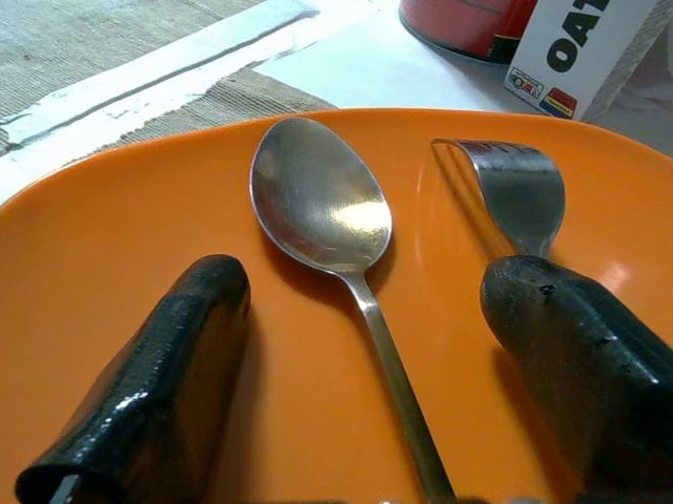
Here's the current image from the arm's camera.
Question: Is the spot at (113, 118) more in the foreground than the spot at (333, 285)? Answer yes or no.
Answer: No.

Question: Is the spot at (401, 341) more in the foreground than the spot at (551, 415)? Answer yes or no.
Answer: No.

Question: i need the depth for the spot at (517, 428)
In inches, please.
Answer: Estimated at 3.6 in.

Question: what depth is the spot at (534, 454) at
In inches, please.
Answer: About 3.5 in.

Question: Distance of the spot at (551, 415) relative to the spot at (333, 285) (inches)?
Answer: Around 2.2 in.

Question: Tell me if the spot at (236, 315) is nearer to the camera than 7 in. Answer yes or no.
Answer: Yes.

